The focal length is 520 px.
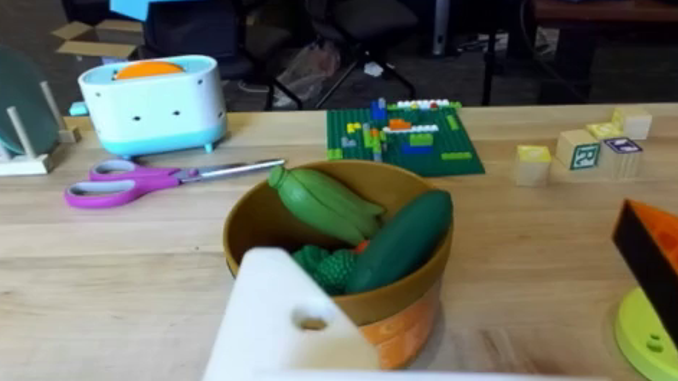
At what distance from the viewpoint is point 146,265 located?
0.46m

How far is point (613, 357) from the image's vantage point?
1.141ft

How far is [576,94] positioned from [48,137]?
1.43 meters

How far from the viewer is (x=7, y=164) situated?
578 millimetres

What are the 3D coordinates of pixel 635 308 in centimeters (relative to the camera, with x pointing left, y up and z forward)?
(-21.0, -8.4, 35.7)

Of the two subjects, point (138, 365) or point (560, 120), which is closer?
point (138, 365)

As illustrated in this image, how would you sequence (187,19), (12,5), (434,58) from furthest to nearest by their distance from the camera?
(12,5) → (434,58) → (187,19)

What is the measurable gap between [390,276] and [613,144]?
14.02 inches

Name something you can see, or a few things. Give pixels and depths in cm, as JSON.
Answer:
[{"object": "empty holder", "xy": [25, 164], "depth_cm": 57.9}, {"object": "bucket", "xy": [339, 233], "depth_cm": 36.8}]

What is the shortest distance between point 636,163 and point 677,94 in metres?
2.60

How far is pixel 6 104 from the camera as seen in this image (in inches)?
22.24

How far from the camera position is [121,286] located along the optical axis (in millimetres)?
440

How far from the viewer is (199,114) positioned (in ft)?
1.92

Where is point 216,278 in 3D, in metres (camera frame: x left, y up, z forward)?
(0.100, -0.072, 0.440)

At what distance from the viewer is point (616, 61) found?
3021 millimetres

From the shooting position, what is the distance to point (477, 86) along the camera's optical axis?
279.2 cm

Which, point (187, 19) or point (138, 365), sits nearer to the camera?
point (138, 365)

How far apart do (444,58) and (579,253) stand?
9.543 feet
